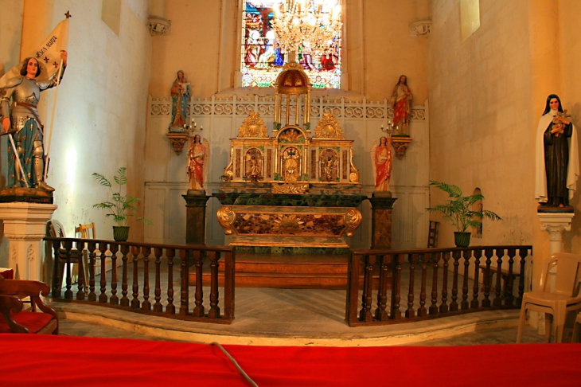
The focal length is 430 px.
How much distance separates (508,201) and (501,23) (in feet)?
9.84

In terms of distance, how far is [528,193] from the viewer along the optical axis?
6.38 meters

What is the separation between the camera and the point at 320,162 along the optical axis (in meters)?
9.40

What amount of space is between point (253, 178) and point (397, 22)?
19.8 ft

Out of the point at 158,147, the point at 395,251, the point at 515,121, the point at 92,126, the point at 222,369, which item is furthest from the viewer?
the point at 158,147

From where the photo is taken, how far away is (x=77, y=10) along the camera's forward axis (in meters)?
7.43

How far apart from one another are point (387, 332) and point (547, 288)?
73.6 inches

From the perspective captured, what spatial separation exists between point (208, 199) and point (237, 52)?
435cm

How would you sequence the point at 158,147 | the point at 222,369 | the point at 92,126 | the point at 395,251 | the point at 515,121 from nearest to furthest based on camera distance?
the point at 222,369 → the point at 395,251 → the point at 515,121 → the point at 92,126 → the point at 158,147

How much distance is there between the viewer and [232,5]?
11.7 metres

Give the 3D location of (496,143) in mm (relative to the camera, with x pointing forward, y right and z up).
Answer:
(7434, 3582, 866)

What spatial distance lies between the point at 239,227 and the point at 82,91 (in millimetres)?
3810

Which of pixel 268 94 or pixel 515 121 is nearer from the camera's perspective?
pixel 515 121

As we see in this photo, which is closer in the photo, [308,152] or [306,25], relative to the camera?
[306,25]

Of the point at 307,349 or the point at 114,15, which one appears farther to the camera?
the point at 114,15

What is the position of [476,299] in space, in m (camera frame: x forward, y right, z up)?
(5.52, 2.40, -1.37)

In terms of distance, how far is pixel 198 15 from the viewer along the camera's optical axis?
11406 millimetres

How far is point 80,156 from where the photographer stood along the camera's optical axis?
764cm

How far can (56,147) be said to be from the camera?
679 cm

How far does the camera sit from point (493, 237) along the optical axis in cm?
746

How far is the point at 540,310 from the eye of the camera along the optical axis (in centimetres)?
443

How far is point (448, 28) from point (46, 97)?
8.36m

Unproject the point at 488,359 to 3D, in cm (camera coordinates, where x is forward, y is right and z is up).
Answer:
(162, 75, -63)
